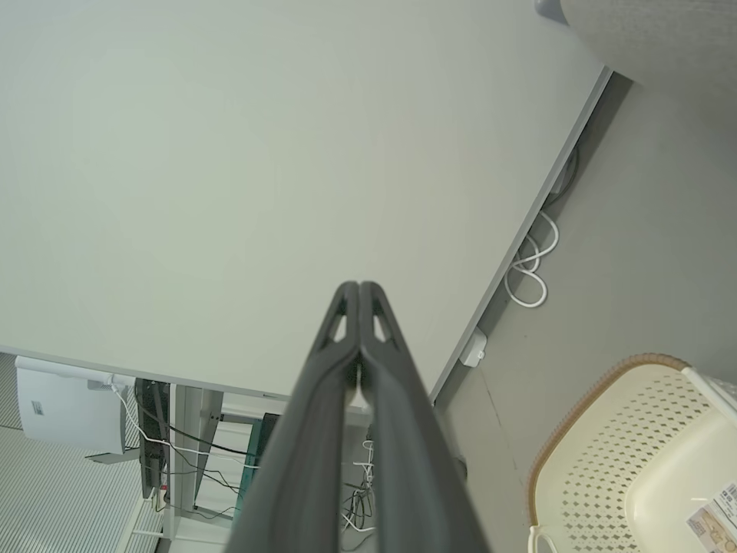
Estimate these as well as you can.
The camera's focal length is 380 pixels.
From the lens, the spot at pixel (448, 230) is about 755 mm away.
Seen from the camera, the spot at pixel (622, 236) lies at a depth of 614 mm.
The range from the camera to the spot at pixel (263, 54) is 572 mm.
The camera is separated from the spot at pixel (251, 278) by 779 mm.
